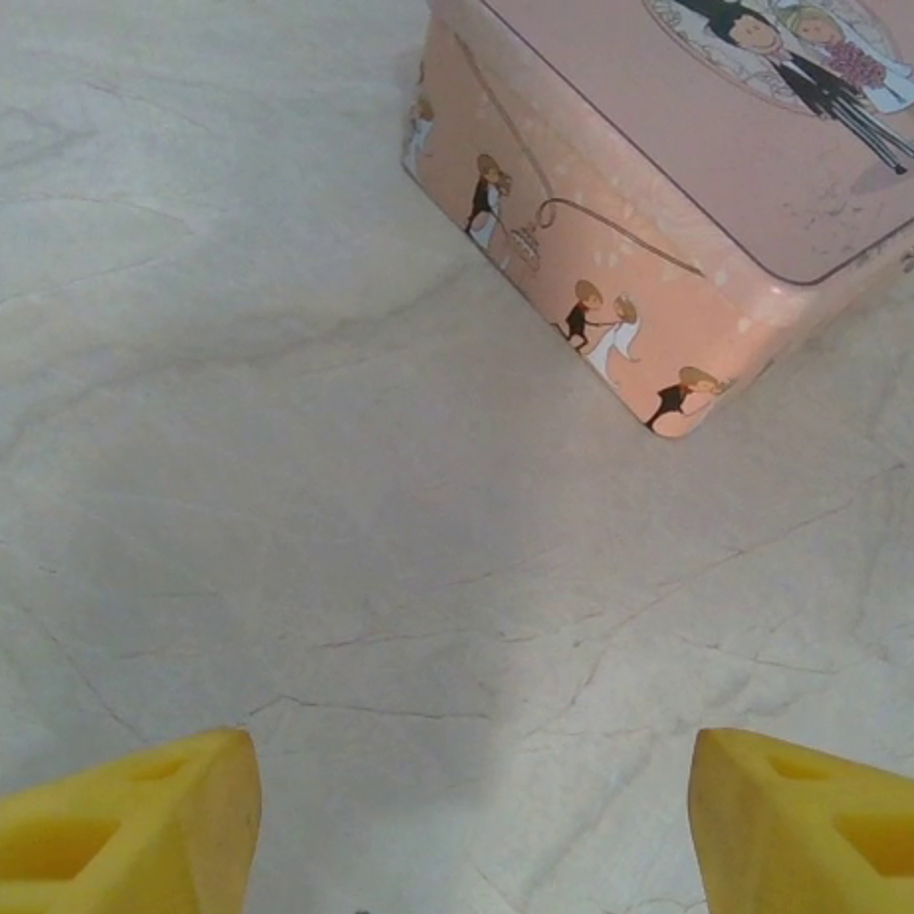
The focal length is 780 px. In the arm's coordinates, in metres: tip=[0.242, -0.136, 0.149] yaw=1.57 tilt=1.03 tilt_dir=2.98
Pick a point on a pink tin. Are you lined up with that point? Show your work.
Pink tin: pixel (688, 177)
Where the gripper would land if lowered straight down: (342, 874)
Error right in the image ≈ 0.079 m
Error up in the image ≈ 0.184 m
Image right, in the arm's axes = (cos(yaw), sin(yaw)) = (cos(1.57), sin(1.57)) = (0.001, 1.000)
Image up, in the arm's axes = (-sin(yaw), cos(yaw)) = (-1.000, 0.001)
Move = error right × image right + error up × image up = 0.079 × (0.001, 1.000) + 0.184 × (-1.000, 0.001) = (-0.184, 0.079) m
Target = tip + move = (0.242, -0.136) + (-0.184, 0.079) = (0.058, -0.057) m
Distance to move = √((-0.184)² + 0.079²) = 0.200 m
Lined up (within 0.02 m)? 0.200 ≥ 0.02, so no
